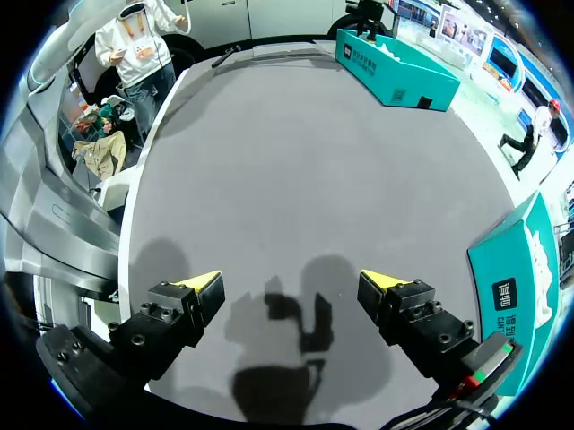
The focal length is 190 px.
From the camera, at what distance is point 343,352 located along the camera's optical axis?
186 millimetres

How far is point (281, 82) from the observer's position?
0.47m

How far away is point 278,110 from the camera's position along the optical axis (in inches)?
15.61

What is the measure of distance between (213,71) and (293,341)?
0.86 m

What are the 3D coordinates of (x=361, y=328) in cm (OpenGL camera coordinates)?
(9.3, -16.1, -20.0)

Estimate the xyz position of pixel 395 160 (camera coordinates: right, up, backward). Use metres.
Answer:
(0.201, 0.088, -0.322)

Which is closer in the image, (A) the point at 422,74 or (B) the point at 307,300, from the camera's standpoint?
(B) the point at 307,300

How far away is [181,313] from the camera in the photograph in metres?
0.06

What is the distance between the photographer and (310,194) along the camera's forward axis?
293 mm

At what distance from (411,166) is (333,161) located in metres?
0.16

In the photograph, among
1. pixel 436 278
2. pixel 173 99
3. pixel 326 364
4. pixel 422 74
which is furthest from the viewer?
pixel 173 99

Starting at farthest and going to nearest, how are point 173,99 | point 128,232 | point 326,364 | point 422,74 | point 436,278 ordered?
point 173,99
point 422,74
point 128,232
point 436,278
point 326,364

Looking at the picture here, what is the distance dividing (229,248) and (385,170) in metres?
0.29

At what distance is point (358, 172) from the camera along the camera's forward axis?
0.31 metres

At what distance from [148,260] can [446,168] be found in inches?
24.34

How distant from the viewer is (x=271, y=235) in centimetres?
26.6

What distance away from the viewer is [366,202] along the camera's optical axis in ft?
0.93

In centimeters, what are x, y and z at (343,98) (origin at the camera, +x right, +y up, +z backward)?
(13.3, 27.9, -42.1)

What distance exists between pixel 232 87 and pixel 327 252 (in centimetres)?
52.4

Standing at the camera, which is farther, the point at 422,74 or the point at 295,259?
the point at 422,74

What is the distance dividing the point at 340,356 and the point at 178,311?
8.76 inches

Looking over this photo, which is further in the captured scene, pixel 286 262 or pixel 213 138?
pixel 213 138

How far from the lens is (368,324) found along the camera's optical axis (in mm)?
201
